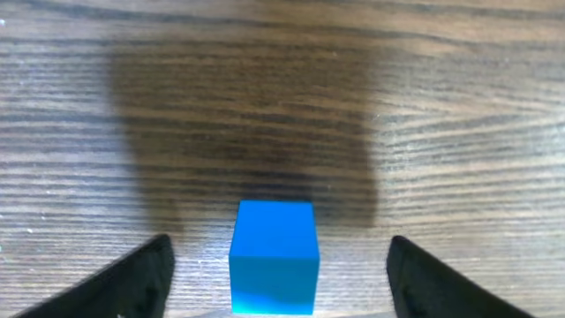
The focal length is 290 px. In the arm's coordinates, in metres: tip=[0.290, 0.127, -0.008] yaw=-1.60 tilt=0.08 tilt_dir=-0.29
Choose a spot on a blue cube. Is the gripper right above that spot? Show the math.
Blue cube: at (274, 256)
Where the gripper would land: (282, 250)
Offset right in the image ≈ -0.003 m
Offset up in the image ≈ 0.012 m, ignoring height (the point only appears below the landing spot because of the viewpoint)
Image right, in the arm's axes = (cos(yaw), sin(yaw)) = (cos(-1.60), sin(-1.60)) = (-0.029, -1.000)
Image up, in the arm's axes = (-sin(yaw), cos(yaw)) = (1.000, -0.029)
Move = offset right × image right + offset up × image up = -0.003 × (-0.029, -1.000) + 0.012 × (1.000, -0.029) = (0.012, 0.003) m
Goal = tip + move = (0.290, 0.127) + (0.012, 0.003) = (0.302, 0.130) m
Length of the move = √(0.012² + 0.003²) = 0.012 m
Lined up (within 0.02 m)? 0.012 < 0.02, so yes
